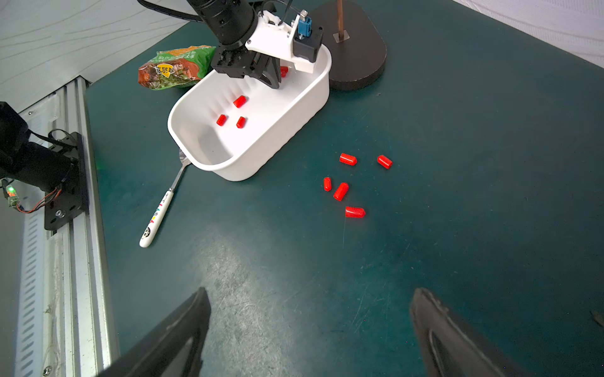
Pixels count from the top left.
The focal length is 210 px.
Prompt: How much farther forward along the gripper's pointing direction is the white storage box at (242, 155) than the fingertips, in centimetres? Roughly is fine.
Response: 20 centimetres from the fingertips.

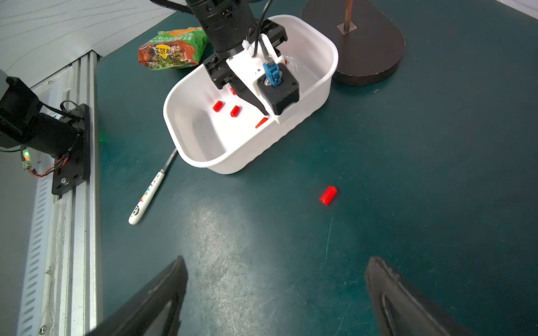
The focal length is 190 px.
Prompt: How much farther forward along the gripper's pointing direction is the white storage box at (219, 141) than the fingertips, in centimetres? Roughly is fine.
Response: 24 centimetres from the fingertips.

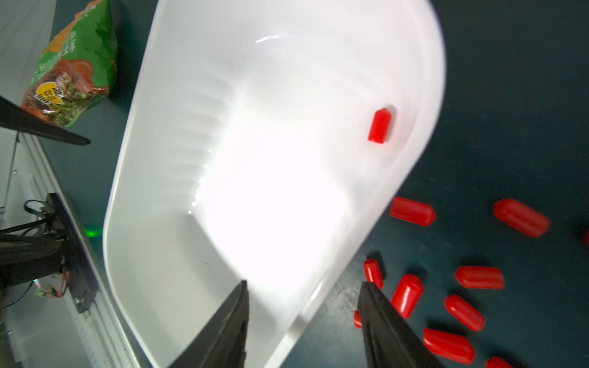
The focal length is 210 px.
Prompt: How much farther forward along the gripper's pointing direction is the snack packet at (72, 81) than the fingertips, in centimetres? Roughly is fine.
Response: 17 centimetres from the fingertips.

